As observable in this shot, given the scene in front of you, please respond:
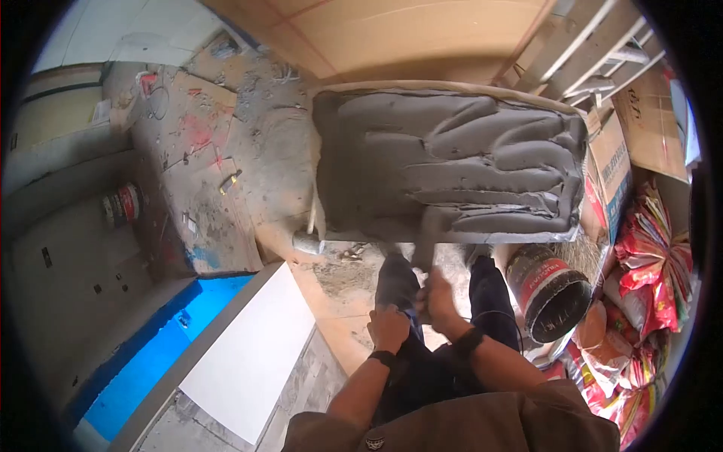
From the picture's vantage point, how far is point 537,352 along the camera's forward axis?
2.603 ft

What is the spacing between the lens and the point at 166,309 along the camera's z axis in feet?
2.92

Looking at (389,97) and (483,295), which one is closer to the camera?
(389,97)

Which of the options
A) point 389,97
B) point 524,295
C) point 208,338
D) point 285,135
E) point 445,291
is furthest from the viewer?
point 285,135

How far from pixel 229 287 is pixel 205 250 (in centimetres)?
26.3

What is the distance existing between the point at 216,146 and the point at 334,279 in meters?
0.85

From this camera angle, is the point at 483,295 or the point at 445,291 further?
the point at 483,295

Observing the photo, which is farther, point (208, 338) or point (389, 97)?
point (208, 338)

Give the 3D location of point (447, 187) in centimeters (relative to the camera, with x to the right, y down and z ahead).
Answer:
(21.3, -7.8, 49.7)

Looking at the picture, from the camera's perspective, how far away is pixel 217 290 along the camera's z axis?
4.019 ft

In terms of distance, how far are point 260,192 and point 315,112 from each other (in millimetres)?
590

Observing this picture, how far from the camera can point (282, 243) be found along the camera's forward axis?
1023mm

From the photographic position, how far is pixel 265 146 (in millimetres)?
906

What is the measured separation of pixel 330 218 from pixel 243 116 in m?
0.69

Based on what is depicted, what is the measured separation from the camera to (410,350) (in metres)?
0.46

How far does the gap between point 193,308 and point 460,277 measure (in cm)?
171.7

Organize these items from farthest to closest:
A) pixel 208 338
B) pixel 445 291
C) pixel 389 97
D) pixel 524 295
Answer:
pixel 524 295
pixel 208 338
pixel 389 97
pixel 445 291

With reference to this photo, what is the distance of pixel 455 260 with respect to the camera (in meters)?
0.89

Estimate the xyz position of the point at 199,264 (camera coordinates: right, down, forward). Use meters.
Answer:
(-0.953, 0.265, 1.191)

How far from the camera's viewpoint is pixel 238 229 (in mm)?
1047

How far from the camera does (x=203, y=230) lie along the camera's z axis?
110.7cm

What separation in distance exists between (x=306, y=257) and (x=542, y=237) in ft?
3.08

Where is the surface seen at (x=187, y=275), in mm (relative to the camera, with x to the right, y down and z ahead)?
(-1123, 363, 1245)
